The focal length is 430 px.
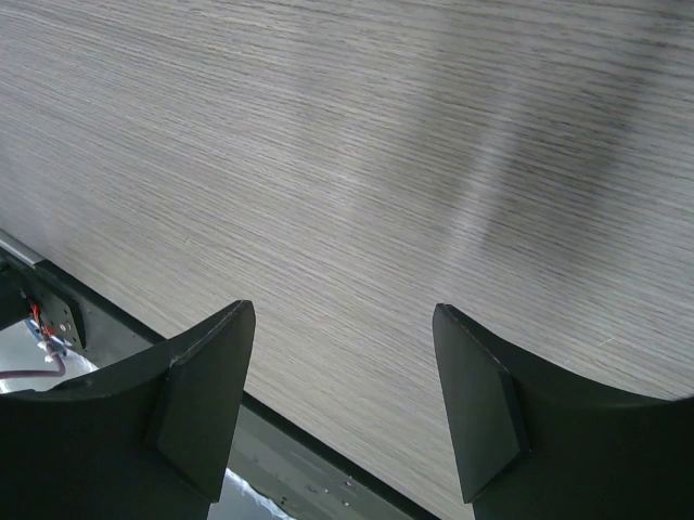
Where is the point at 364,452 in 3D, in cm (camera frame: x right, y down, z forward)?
(1.1, 12.7, 27.8)

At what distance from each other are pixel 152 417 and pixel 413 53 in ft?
0.46

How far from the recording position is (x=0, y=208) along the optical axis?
0.42 metres

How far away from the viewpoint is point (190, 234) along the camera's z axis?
271 millimetres

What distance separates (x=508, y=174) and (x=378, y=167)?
0.05 metres

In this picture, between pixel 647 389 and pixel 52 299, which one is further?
pixel 52 299

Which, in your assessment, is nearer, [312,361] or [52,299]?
[312,361]

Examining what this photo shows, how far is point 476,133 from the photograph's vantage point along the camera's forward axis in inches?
5.99

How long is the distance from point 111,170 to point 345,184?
0.614 ft

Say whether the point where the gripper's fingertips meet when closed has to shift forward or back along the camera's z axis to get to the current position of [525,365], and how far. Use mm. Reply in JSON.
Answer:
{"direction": "back", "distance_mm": 61}

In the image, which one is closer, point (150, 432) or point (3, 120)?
point (150, 432)

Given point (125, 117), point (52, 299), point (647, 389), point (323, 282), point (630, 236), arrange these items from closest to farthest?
point (630, 236), point (647, 389), point (323, 282), point (125, 117), point (52, 299)

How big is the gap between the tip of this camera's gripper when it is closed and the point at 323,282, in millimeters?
78

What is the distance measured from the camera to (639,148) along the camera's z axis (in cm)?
12.9

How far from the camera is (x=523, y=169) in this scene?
0.491 feet

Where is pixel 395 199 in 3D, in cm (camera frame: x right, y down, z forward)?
(2.0, -2.6, 18.2)

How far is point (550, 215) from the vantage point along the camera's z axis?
0.15m

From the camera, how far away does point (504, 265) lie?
0.556ft

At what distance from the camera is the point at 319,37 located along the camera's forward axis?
0.547 feet

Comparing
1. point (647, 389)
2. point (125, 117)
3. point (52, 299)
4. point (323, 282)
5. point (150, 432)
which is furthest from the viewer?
point (52, 299)

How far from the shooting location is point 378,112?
0.17m

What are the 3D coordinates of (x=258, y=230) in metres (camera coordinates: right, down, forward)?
(-0.050, -0.016, 0.235)

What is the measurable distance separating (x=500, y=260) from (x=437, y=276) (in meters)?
0.03

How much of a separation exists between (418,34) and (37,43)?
0.840 ft

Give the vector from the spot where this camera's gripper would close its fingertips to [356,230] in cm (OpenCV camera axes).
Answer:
(0.6, -3.2, 5.1)

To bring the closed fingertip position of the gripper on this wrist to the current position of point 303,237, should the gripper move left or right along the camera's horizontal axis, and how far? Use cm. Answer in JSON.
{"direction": "left", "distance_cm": 2.1}

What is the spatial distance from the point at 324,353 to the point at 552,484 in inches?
7.60
